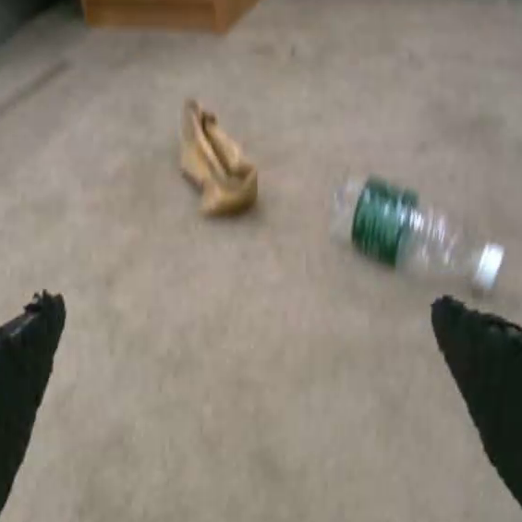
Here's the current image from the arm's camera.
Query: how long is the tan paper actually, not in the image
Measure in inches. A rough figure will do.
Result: In the real world, the longest dimension of the tan paper is about 7 in.
